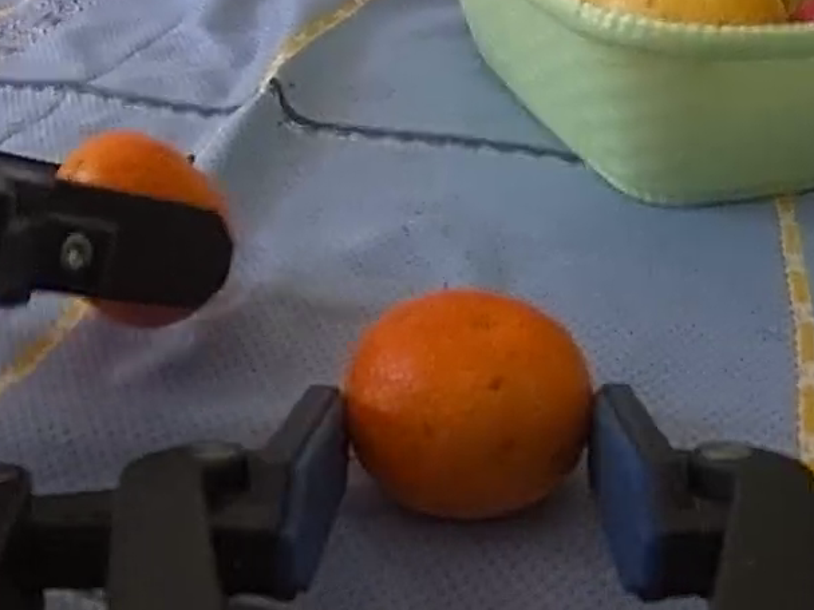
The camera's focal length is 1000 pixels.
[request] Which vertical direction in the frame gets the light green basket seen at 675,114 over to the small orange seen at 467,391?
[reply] down
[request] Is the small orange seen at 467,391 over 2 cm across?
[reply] yes
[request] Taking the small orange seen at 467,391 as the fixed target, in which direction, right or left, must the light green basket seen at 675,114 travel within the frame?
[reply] left
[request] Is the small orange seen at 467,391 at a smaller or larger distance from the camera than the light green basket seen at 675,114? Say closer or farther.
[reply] closer
